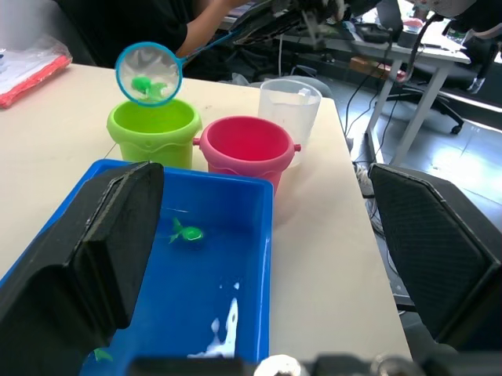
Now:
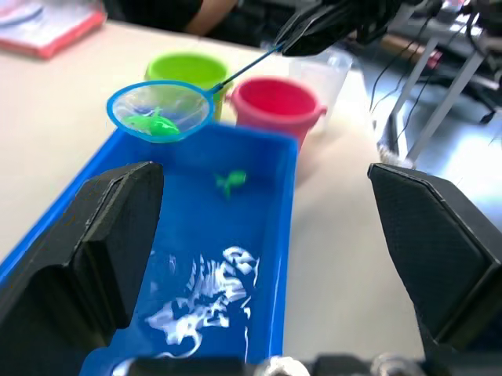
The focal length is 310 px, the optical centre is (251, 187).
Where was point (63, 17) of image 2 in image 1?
[25, 62]
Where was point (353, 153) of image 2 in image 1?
[332, 185]
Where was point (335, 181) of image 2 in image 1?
[316, 218]
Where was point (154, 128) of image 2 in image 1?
hidden
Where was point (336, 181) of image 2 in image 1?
[317, 218]
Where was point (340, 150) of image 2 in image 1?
[318, 183]
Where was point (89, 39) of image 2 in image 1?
[53, 84]
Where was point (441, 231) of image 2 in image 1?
on the gripper
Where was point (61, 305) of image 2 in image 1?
on the gripper
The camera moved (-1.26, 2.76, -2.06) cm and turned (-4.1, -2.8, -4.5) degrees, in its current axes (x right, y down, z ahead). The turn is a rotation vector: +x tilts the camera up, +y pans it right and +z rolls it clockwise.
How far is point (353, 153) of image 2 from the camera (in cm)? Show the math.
In image 1: (332, 185)
Lens distortion: small
Without the rotation = (332, 185) rotated by (4.1, 2.8, 4.5) degrees = (349, 170)
Parallax in y = 170 − 153 = 17 px
Pixels from centre = 170 − 187 = -17 px
Depth = (focal length × move down − pixels from centre × move ahead) ÷ parallax = (310 × 2.76 − (-17) × (-2.06)) ÷ 17 = (855.6 − 35.02) ÷ 17 = 820.58 ÷ 17 = 48.3 cm
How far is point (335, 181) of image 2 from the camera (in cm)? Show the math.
In image 1: (316, 218)
Lens distortion: small
Without the rotation = (316, 218) rotated by (4.1, 2.8, 4.5) degrees = (330, 202)
Parallax in y = 202 − 181 = 21 px
Pixels from centre = 202 − 187 = 15 px
Depth = (focal length × move down − pixels from centre × move ahead) ÷ parallax = (310 × 2.76 − 15 × (-2.06)) ÷ 21 = (855.6 − (-30.9)) ÷ 21 = 886.5 ÷ 21 = 42.2 cm
